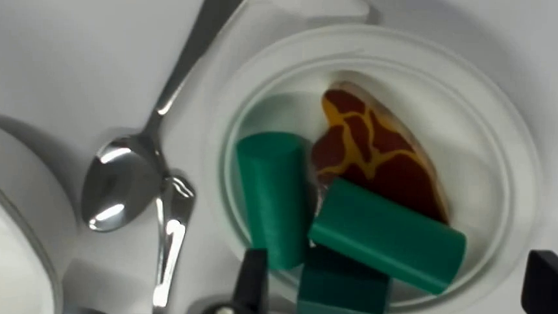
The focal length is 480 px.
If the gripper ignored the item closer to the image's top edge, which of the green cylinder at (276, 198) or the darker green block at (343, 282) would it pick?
the darker green block
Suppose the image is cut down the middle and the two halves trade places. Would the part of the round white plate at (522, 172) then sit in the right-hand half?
no
